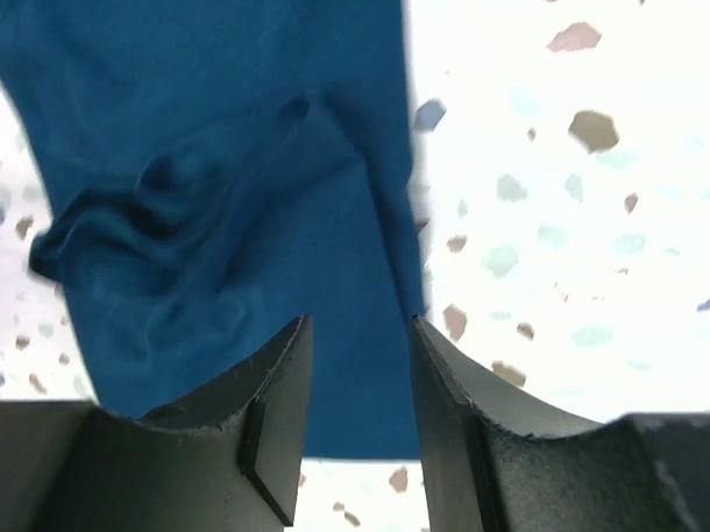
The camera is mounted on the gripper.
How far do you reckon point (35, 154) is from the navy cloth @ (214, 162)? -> 12.9cm
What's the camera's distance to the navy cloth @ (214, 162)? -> 23.8cm
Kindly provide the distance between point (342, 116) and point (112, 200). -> 14.3cm
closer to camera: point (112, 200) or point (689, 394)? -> Point (689, 394)
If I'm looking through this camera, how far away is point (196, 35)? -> 22.3cm
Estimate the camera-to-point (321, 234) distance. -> 23.4cm
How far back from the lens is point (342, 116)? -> 21.4cm
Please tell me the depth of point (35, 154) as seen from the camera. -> 27.9cm
